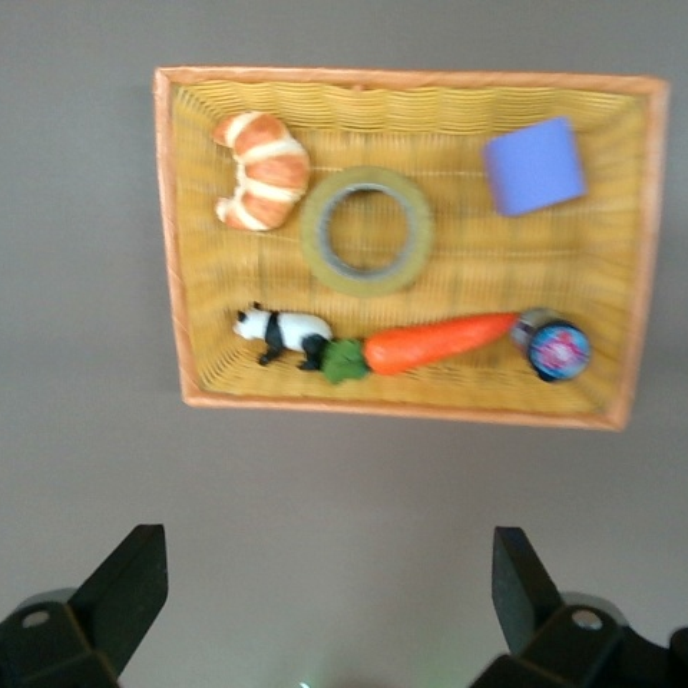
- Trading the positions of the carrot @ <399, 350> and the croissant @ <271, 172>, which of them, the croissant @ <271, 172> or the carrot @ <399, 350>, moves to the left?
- The carrot.
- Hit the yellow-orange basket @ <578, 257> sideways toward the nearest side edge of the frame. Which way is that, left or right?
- Right.
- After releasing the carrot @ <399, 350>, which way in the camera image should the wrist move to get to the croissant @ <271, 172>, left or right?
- Left.
